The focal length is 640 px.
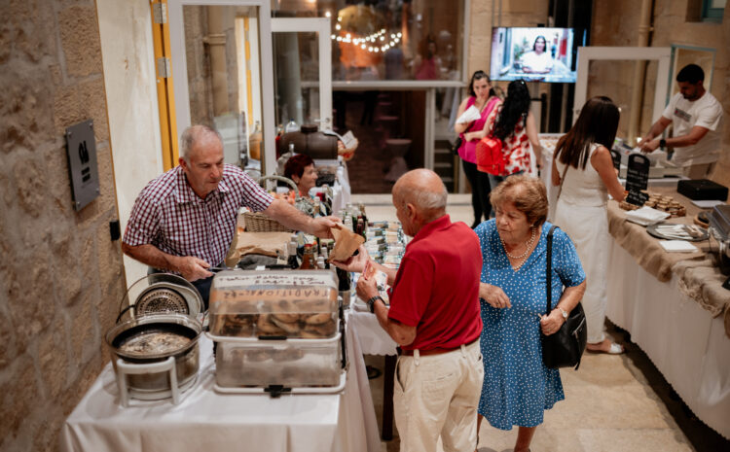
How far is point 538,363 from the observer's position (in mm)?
2771

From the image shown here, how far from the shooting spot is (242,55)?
17.5 ft

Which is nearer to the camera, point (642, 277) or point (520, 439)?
point (520, 439)

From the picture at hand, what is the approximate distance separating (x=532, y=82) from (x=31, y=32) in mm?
7238

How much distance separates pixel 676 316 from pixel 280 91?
6.13 meters

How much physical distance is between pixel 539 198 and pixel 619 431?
1.61 metres

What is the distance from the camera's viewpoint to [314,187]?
4.89 meters

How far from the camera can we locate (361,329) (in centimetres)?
296

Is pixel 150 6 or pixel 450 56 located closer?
pixel 150 6

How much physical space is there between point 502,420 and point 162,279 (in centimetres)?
158

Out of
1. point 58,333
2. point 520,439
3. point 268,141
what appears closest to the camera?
point 58,333

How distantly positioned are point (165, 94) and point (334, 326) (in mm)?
3015

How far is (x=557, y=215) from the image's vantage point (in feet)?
13.6

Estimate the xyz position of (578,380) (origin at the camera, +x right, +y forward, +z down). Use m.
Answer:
(1.32, 3.96, 0.96)

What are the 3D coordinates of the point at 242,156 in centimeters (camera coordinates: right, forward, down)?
(-102, 538, -58)

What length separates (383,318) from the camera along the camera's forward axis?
2289 mm

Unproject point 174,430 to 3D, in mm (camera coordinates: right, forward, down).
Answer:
(-603, 2035, 648)

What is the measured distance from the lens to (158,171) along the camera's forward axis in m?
5.16

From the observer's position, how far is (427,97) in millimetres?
9070

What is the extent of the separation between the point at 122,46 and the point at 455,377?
3.71m

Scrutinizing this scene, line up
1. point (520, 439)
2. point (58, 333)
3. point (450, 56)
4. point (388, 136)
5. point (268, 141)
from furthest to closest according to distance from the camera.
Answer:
1. point (388, 136)
2. point (450, 56)
3. point (268, 141)
4. point (520, 439)
5. point (58, 333)

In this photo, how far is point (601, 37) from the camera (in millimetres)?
8602

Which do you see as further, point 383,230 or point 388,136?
point 388,136
